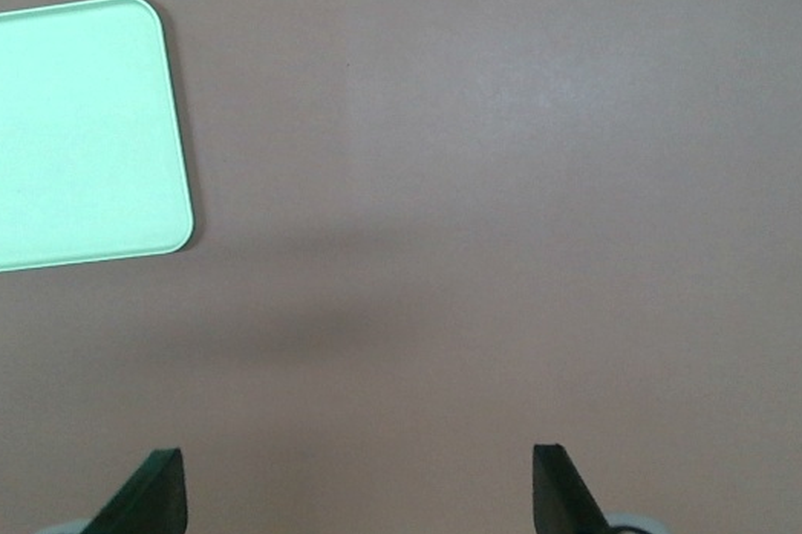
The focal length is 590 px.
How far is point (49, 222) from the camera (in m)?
0.639
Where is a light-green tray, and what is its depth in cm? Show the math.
Pixel: (46, 161)
Endpoints: (22, 10), (50, 264)
Apparent span = √((50 − 22)² + (264 − 10)²) = 256 px
True span ≈ 26.7 cm
Distance = focal length × true span ÷ apparent span = 590 × 26.7 ÷ 256 = 61.5 cm
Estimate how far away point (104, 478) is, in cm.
68.7
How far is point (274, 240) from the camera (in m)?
0.630
